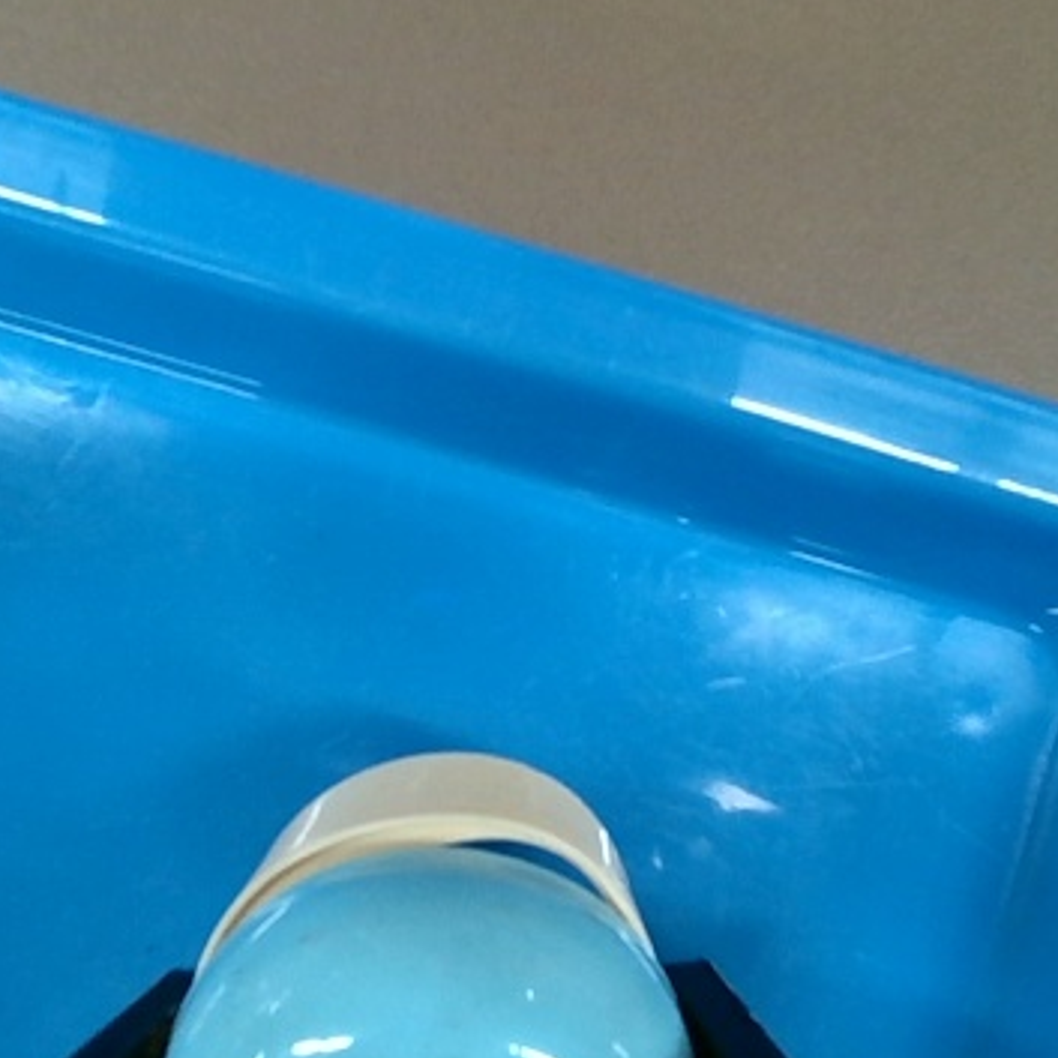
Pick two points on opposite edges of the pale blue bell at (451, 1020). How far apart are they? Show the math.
True span ≈ 5.3 cm
Endpoints: (178, 1020), (681, 1020)
Apparent span = 681 − 178 = 503 px
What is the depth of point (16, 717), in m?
0.17
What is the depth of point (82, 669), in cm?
16.5
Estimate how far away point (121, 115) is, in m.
0.17
